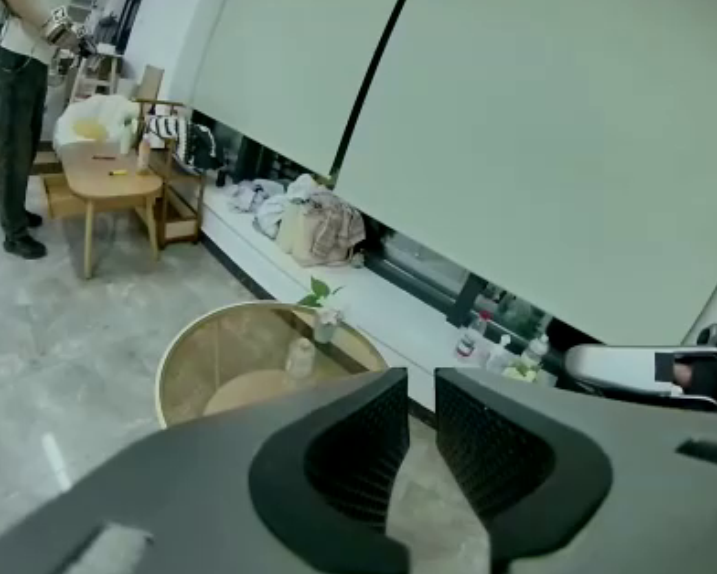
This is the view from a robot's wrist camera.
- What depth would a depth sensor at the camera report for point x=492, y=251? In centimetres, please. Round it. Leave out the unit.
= 101
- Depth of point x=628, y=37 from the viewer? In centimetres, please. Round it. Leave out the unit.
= 44
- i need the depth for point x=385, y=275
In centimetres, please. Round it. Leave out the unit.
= 144
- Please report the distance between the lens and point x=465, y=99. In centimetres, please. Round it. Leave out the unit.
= 88
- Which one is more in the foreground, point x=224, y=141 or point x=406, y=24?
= point x=406, y=24
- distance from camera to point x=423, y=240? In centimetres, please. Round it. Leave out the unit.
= 117
